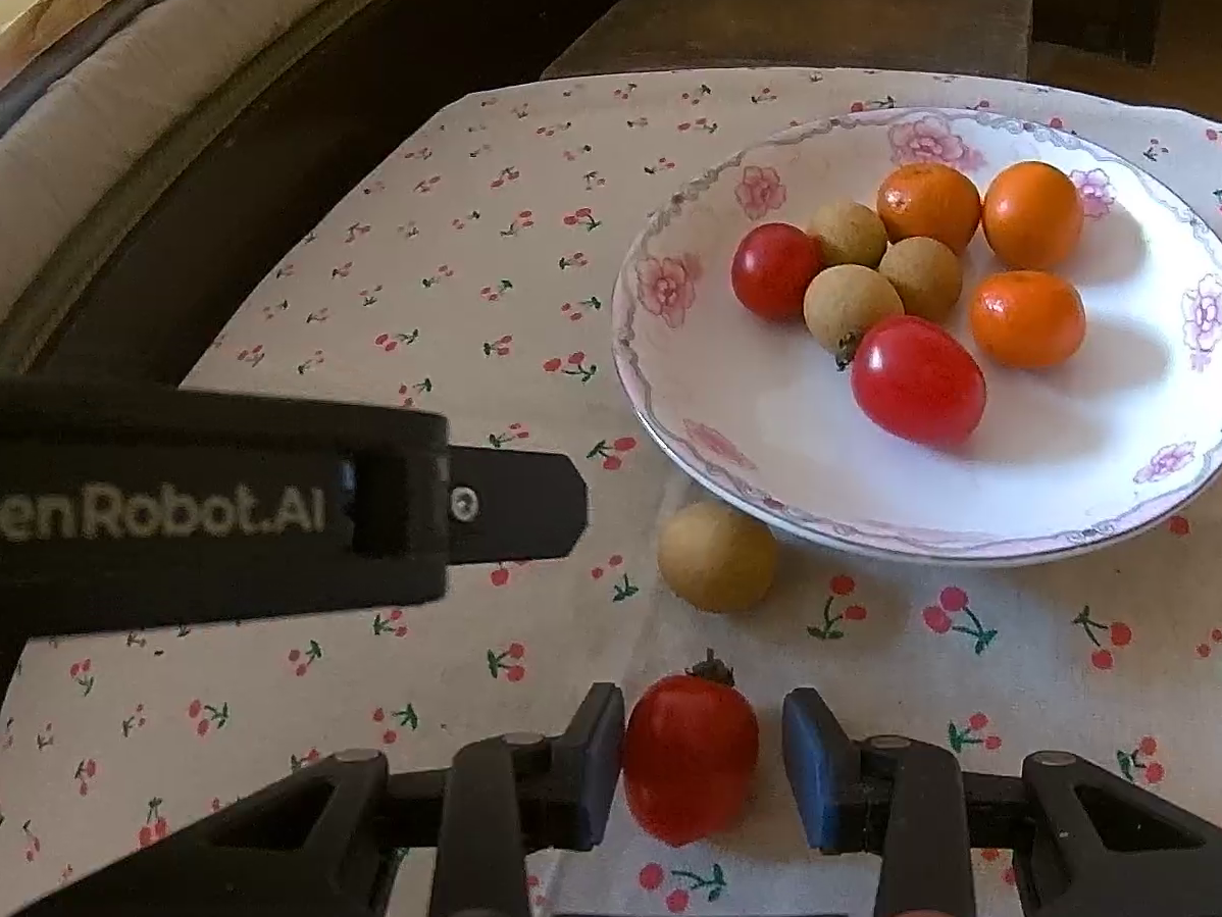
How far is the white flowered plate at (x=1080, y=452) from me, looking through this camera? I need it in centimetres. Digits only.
18.1
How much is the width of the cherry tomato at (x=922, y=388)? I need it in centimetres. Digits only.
3.5
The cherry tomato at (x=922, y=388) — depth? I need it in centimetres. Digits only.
17.8
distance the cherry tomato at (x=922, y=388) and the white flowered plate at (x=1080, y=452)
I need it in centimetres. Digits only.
4.7
